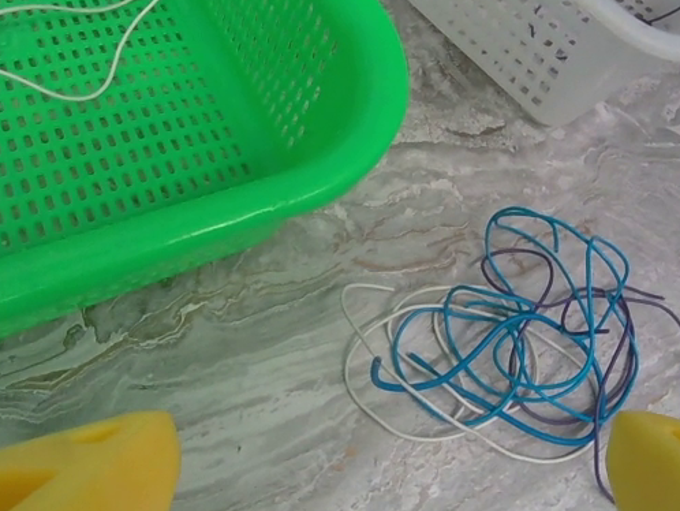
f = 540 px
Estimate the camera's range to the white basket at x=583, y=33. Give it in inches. 9.3
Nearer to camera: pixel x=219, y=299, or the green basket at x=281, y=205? green basket at x=281, y=205
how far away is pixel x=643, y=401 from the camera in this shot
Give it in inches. 9.8
